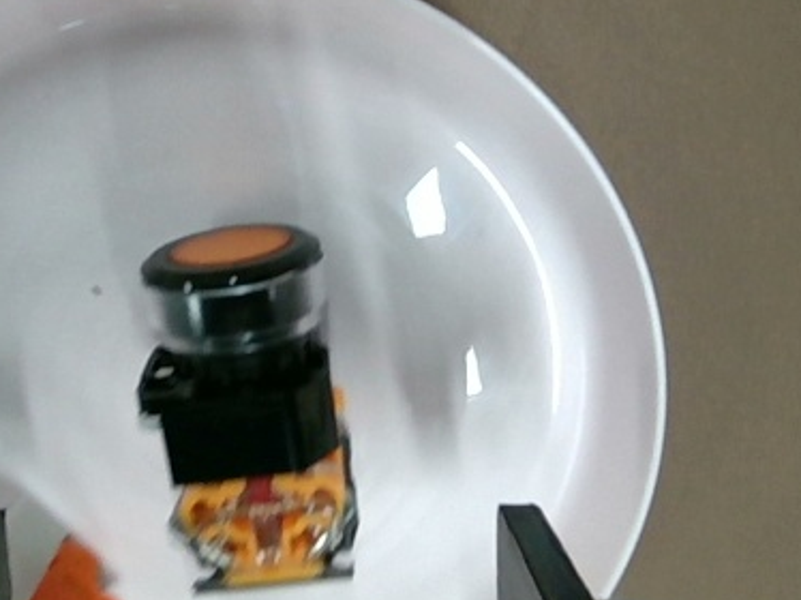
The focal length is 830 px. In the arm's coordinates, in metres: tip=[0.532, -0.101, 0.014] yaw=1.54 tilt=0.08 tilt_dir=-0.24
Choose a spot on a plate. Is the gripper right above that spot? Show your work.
Plate: at (114, 103)
Spot straight below the gripper: (252, 521)
Offset right in the picture: about -0.028 m
Offset up in the picture: about 0.081 m
Picture right, in the arm's axes = (cos(yaw), sin(yaw)) = (cos(1.54), sin(1.54)) = (0.031, 1.000)
Picture up, in the arm's axes = (-sin(yaw), cos(yaw)) = (-1.000, 0.031)
Move = offset right * picture right + offset up * picture up = -0.028 * (0.031, 1.000) + 0.081 * (-1.000, 0.031) = (-0.082, -0.025) m
Goal = tip + move = (0.532, -0.101) + (-0.082, -0.025) = (0.450, -0.126) m
Distance to move = sqrt((-0.082)^2 + (-0.025)^2) = 0.086 m
Lined up (within 0.02 m)? 0.086 >= 0.02, so no
